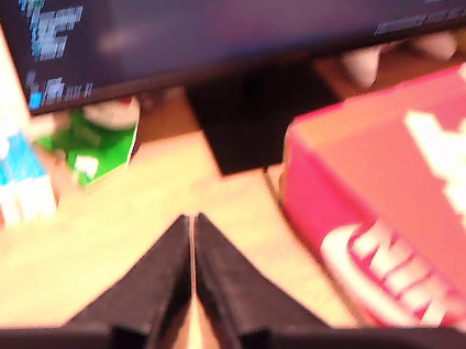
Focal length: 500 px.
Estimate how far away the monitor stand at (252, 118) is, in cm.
63.6
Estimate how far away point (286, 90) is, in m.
0.630
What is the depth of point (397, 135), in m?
0.392
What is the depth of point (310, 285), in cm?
41.9
